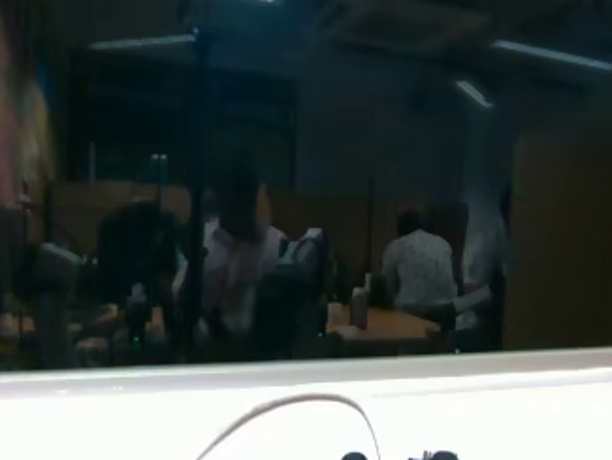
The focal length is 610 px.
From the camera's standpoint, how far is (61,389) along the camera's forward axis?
519 millimetres

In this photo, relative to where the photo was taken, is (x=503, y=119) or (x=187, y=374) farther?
(x=503, y=119)

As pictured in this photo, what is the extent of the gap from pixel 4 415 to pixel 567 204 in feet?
2.067

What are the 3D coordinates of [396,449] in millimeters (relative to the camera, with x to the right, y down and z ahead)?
(86, 209, 565)

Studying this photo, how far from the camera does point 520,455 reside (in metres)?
0.599

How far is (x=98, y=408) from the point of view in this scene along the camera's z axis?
507 millimetres

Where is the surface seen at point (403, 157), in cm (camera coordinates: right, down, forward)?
(12.6, -9.2, 77.4)

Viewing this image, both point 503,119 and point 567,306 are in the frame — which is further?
point 503,119

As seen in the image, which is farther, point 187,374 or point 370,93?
point 370,93

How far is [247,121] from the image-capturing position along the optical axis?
0.769 m

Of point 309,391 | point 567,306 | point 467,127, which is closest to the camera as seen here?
point 309,391

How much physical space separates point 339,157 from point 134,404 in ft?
1.258

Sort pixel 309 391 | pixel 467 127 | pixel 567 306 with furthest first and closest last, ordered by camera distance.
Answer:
1. pixel 467 127
2. pixel 567 306
3. pixel 309 391

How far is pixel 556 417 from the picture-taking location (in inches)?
23.95

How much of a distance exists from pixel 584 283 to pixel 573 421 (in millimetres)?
197

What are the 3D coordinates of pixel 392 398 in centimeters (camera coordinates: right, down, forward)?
(8.2, 15.9, 56.4)

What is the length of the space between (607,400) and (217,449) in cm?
41.9

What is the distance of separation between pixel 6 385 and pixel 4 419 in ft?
0.124

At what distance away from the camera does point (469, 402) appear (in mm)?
584

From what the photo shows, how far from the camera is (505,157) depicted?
2.626ft

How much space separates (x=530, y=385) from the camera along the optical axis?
600 mm

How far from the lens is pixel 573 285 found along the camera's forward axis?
0.733 meters
